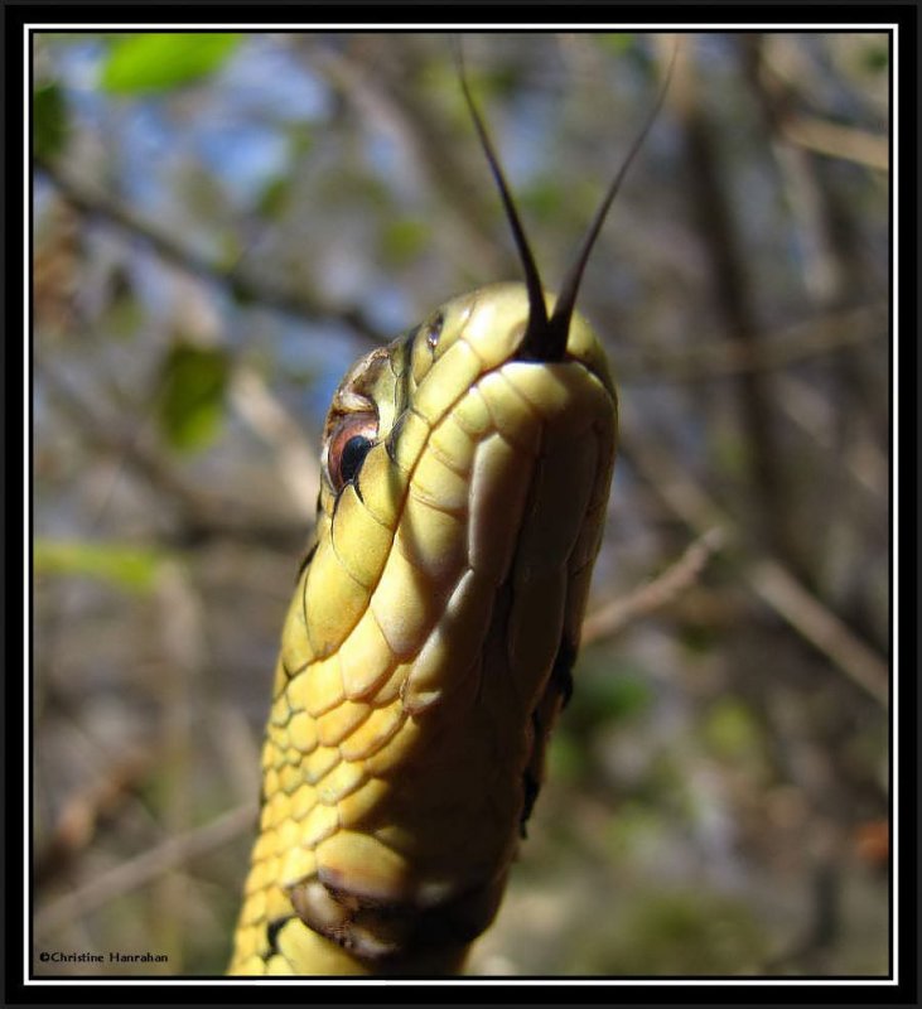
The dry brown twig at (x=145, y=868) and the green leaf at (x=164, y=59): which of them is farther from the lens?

The dry brown twig

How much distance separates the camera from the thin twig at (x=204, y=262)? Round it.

24 centimetres

